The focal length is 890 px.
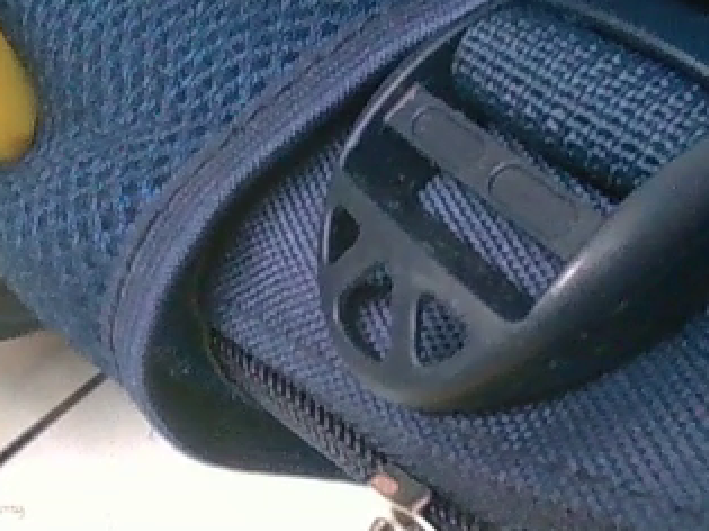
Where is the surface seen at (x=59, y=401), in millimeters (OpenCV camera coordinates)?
(-74, 34, 223)

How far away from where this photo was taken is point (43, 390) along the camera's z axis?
0.745 feet

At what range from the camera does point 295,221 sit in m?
0.084

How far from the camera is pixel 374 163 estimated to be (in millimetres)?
80

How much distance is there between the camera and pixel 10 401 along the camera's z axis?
0.226 meters

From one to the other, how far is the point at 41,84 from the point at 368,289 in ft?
0.192

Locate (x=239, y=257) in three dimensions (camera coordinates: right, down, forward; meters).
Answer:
(-0.011, -0.001, 0.086)

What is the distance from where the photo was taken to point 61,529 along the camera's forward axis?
191 millimetres

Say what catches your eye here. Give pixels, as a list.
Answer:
- black buckle [575, 230]

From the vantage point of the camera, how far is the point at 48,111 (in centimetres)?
11.0

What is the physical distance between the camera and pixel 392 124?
0.263ft

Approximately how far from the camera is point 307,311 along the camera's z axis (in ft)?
0.267
